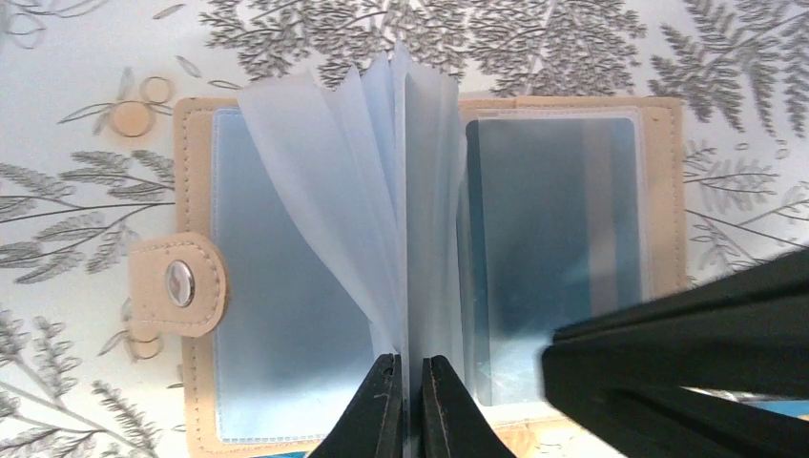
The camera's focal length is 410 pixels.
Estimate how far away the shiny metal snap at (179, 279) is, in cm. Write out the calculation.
Actual size: about 1.4 cm
Endpoints: (179, 260), (179, 306)
Apparent size = 306 - 260 = 46 px
Distance from the camera = focal length * actual size / apparent size = 410 * 1.4 / 46 = 12.5 cm
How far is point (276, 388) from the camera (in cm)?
12.4
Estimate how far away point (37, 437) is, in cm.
11.5
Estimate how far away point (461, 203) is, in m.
0.13
